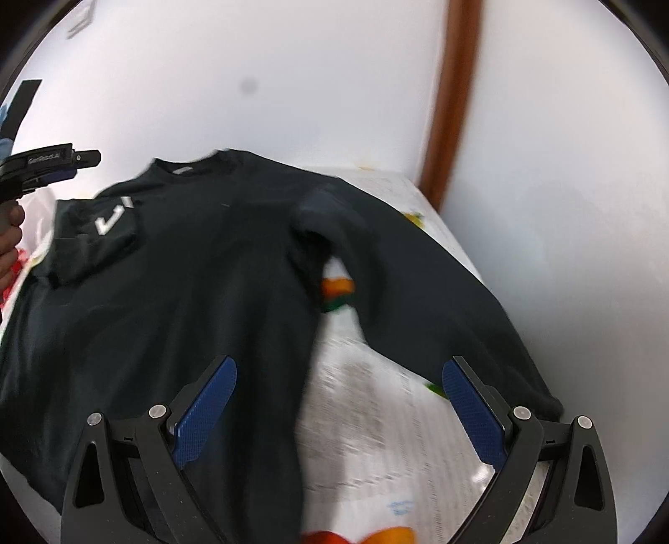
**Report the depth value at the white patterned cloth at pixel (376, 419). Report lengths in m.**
~0.17 m

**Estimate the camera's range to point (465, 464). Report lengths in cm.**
~14 cm

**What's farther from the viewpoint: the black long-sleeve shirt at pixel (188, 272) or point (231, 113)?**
Point (231, 113)

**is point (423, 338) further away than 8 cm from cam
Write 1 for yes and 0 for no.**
1

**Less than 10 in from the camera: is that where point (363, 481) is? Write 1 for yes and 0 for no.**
1

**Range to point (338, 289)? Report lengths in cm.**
~25 cm

